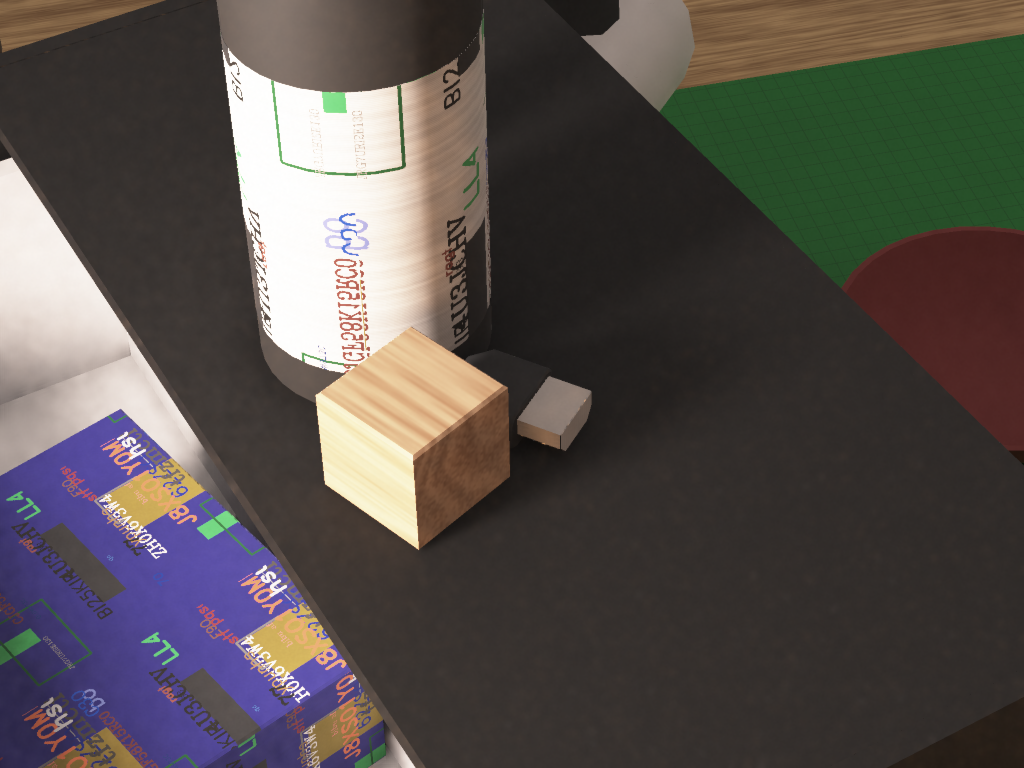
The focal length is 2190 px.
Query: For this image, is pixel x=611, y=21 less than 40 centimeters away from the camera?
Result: No
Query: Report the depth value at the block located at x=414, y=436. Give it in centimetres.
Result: 55.9 centimeters
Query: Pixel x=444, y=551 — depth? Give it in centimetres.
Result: 57.8 centimeters
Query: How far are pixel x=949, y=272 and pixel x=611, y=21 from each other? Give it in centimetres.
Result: 20.3 centimeters
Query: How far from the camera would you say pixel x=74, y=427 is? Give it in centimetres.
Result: 80.1 centimeters
